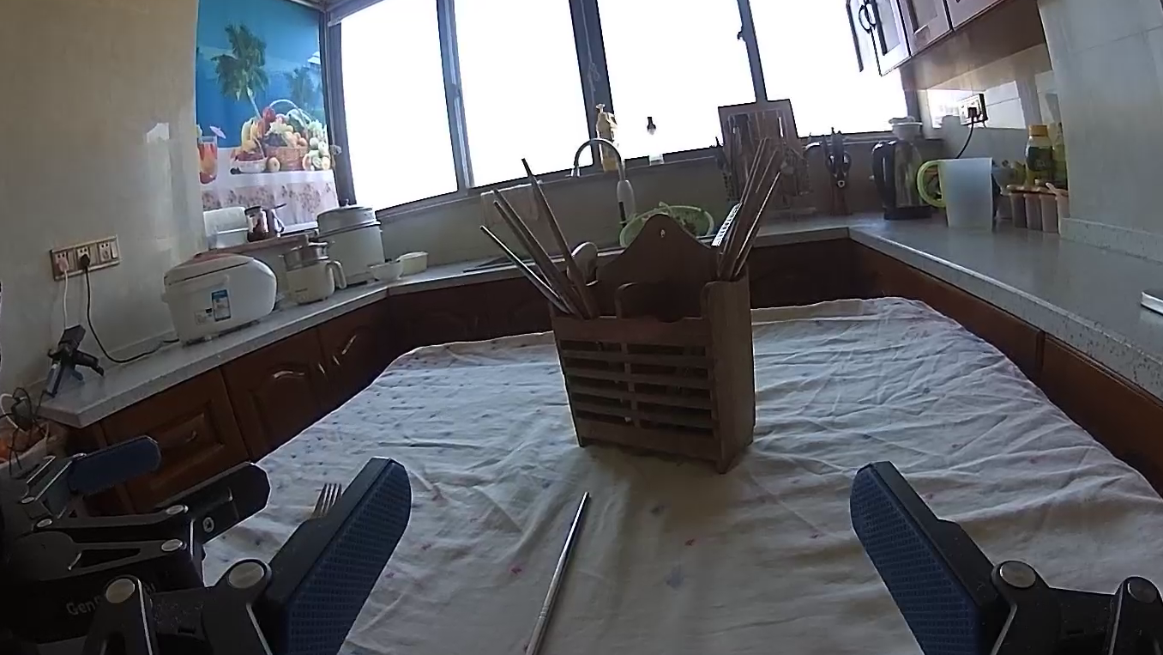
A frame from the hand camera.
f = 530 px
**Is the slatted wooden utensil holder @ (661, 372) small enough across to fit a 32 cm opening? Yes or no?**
Yes.

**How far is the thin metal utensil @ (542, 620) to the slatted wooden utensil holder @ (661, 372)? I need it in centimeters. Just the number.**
19.7

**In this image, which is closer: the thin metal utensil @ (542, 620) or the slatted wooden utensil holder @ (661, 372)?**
thin metal utensil

